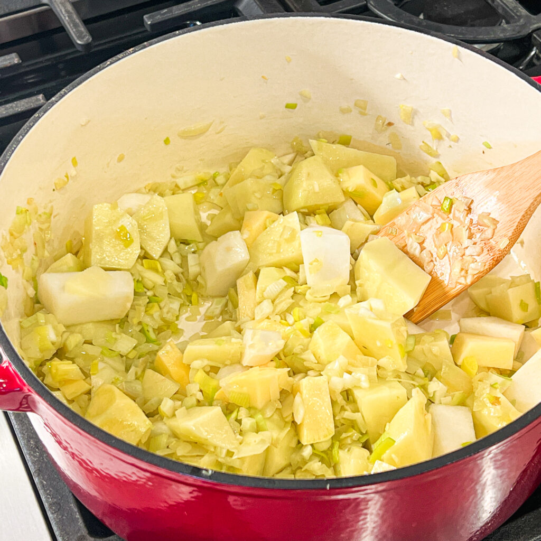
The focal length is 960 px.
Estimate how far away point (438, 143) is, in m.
0.462
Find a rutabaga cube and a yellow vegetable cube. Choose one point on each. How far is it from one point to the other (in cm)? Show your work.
Rutabaga cube: at (86, 295), depth ≈ 40.5 cm
Yellow vegetable cube: at (410, 433), depth ≈ 34.8 cm
Difference across the image ≈ 13.8 cm
Depth difference = 40.5 - 34.8 = 5.7 cm
Straight-line distance = √(difference across the image² + depth difference²) = √(13.8² + 5.7²) = 14.9 cm
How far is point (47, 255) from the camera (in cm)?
42.6
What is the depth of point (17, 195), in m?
0.389
